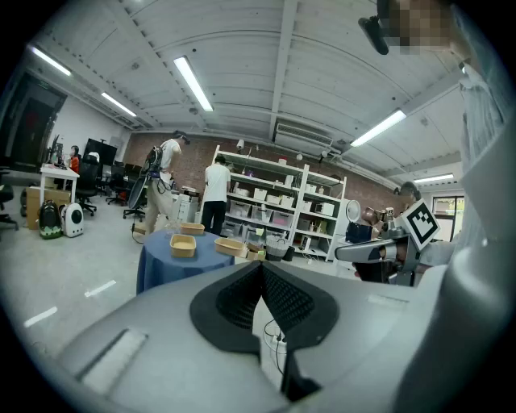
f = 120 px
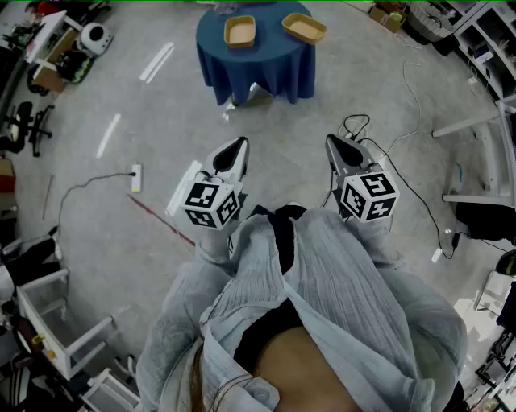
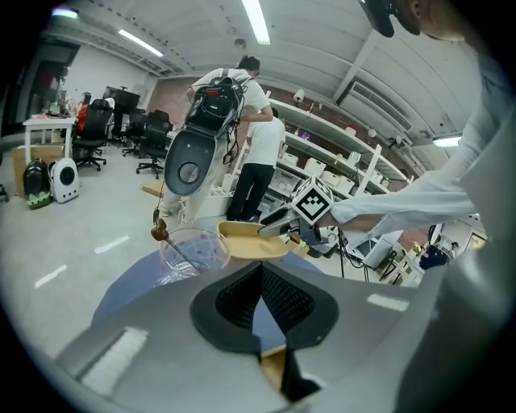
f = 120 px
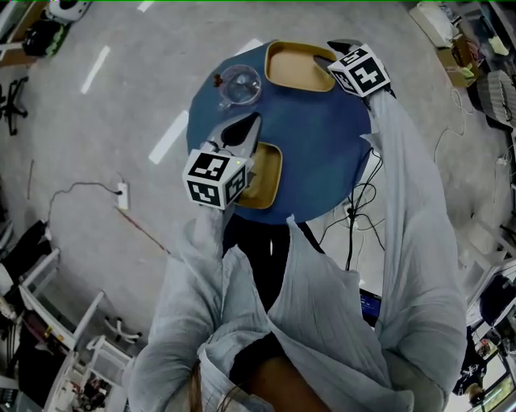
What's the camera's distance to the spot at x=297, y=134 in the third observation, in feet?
The depth is 5.9 feet.
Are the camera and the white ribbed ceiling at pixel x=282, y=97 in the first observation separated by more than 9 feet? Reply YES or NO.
NO
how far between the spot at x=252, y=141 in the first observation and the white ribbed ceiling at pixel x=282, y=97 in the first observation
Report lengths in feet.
It's about 4.6 feet.
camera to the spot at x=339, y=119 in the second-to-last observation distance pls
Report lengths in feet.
Close to 6.1 feet.
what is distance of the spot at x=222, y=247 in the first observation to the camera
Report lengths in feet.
Roughly 2.0 feet.
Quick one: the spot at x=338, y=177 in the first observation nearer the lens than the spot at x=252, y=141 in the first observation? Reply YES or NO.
YES
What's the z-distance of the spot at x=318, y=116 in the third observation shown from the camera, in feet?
It's 6.4 feet away.
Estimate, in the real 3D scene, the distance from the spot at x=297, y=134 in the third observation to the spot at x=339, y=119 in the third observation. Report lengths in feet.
Straight line: 3.6 feet.
